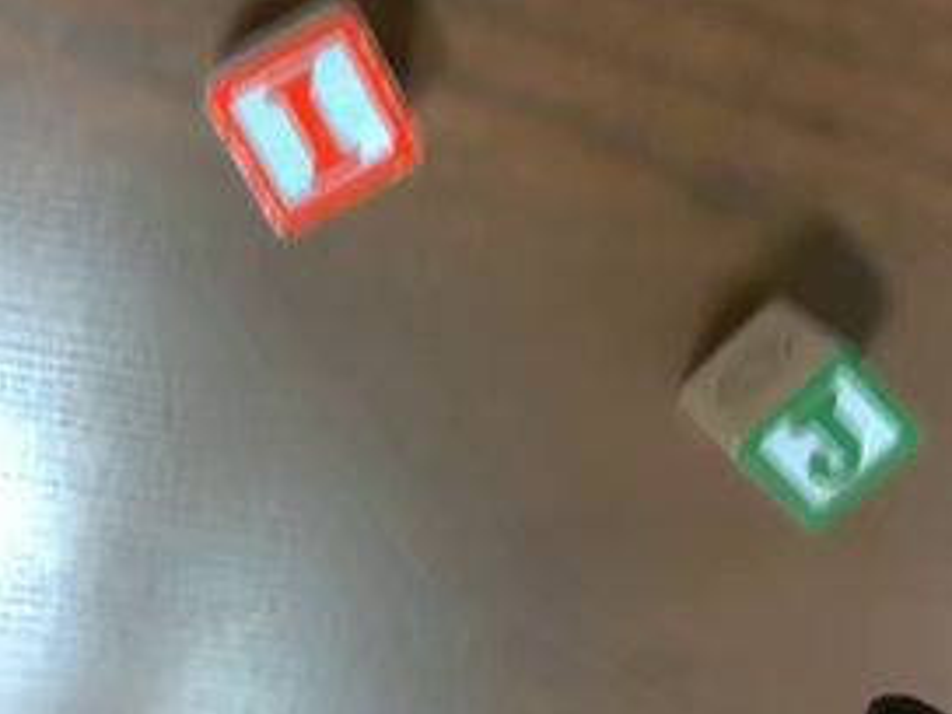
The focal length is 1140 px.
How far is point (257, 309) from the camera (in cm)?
24.3
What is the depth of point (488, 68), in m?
0.23
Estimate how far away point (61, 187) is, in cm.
23.1
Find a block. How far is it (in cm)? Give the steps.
Location: (313, 120)
Edge pixels: (267, 34), (359, 199)
Size in the image = sqrt((359 - 267)^2 + (199 - 34)^2) = 189 px
Physical size: about 3.3 cm
Depth = focal length * physical size / size in the image = 1140 * 3.3 / 189 = 19.9 cm
